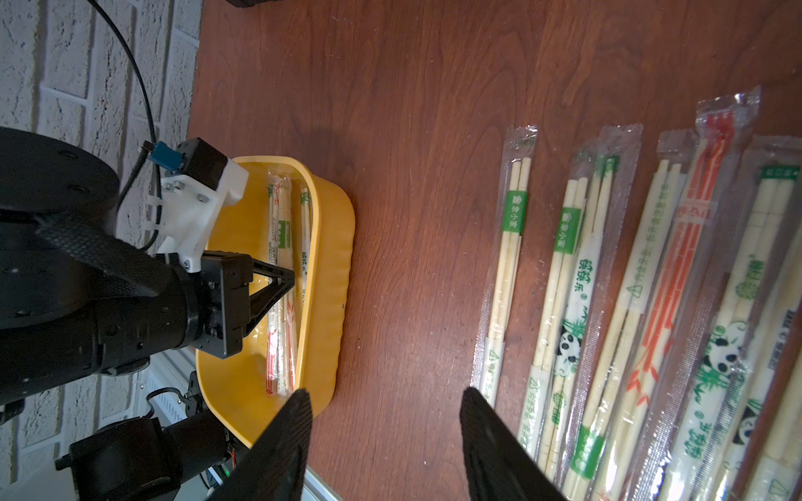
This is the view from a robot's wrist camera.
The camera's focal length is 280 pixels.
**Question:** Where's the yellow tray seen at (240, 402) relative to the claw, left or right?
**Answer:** I'm going with left.

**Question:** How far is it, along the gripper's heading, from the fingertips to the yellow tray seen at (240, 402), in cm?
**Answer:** Something like 14 cm.

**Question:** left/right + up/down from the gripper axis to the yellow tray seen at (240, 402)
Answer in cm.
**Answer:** Move 16 cm to the left and 18 cm down.

